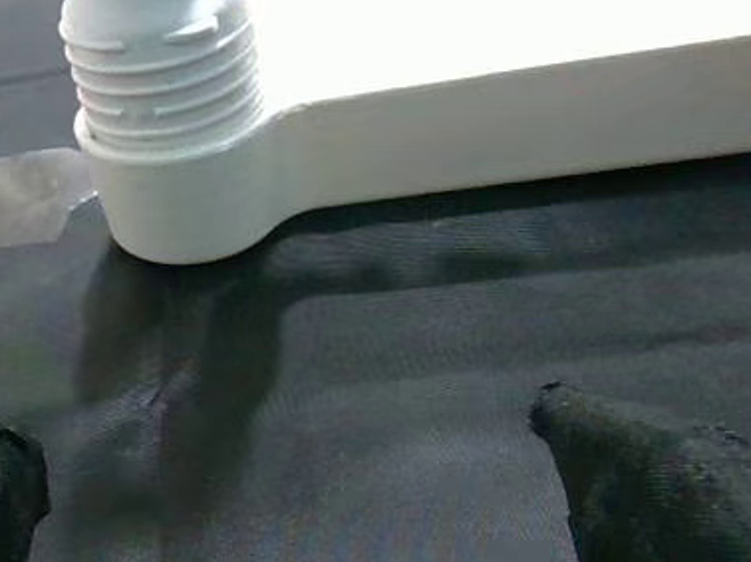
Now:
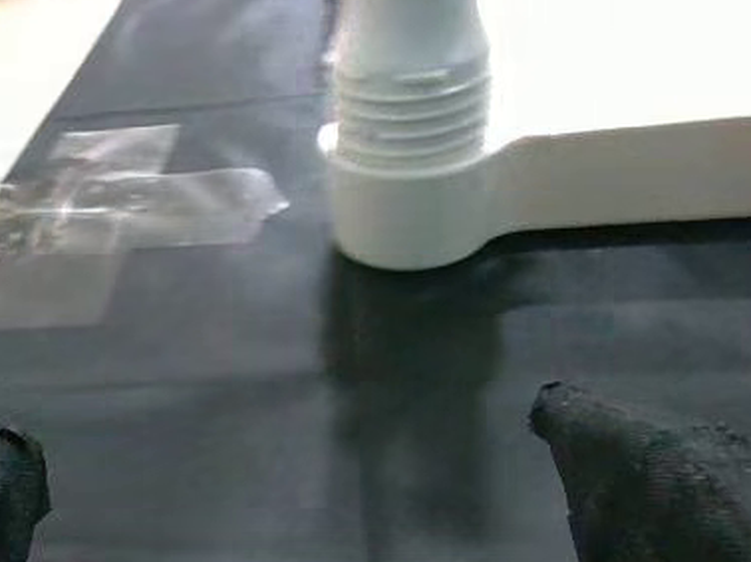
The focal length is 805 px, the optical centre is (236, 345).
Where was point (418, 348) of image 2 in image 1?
[212, 356]
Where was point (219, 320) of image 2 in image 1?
[1, 338]
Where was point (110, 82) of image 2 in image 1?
out of view
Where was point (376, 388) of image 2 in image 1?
[164, 407]
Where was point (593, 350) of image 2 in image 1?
[397, 343]
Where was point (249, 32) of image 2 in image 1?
out of view
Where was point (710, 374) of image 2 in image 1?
[516, 363]
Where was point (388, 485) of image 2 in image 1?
[166, 527]
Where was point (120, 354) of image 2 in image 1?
out of view
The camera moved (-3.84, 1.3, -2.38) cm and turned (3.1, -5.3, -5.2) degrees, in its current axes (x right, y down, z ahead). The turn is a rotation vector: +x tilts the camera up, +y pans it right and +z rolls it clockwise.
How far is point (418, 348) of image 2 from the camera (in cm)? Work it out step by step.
Same point in image 1: (212, 356)
Lens distortion: small
Corrected for the turn = (212, 356) rotated by (-3.1, 5.3, 5.2) degrees = (284, 401)
Parallax in x = 284 - 418 = -134 px
Pixels from centre = 284 - 236 = 48 px
Depth = (focal length × move right - pixels from centre × move ahead) / parallax = (805 × (-3.84) - 48 × (-2.38)) / (-134) = (-3091.2 - (-114.24)) / (-134) = -2976.96 / (-134) = 22.2 cm
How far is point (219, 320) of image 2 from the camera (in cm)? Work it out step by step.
Same point in image 1: (1, 338)
Lens distortion: small
Corrected for the turn = (1, 338) rotated by (-3.1, 5.3, 5.2) degrees = (79, 364)
Parallax in x = 79 - 219 = -140 px
Pixels from centre = 79 - 236 = -157 px
Depth = (focal length × move right - pixels from centre × move ahead) / parallax = (805 × (-3.84) - (-157) × (-2.38)) / (-140) = (-3091.2 - 373.66) / (-140) = -3464.86 / (-140) = 24.7 cm
